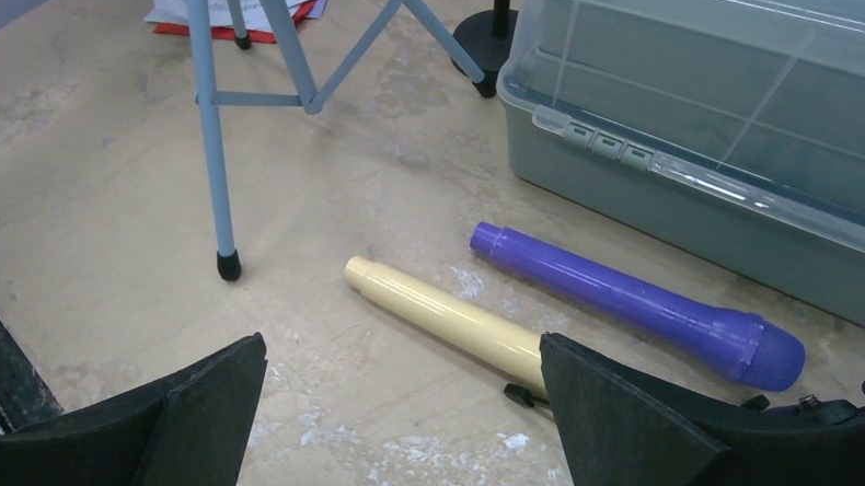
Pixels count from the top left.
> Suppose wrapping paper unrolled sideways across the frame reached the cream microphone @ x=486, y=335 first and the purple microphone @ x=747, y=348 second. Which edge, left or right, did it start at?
Left.
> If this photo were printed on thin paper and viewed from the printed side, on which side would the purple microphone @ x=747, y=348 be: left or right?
Right.
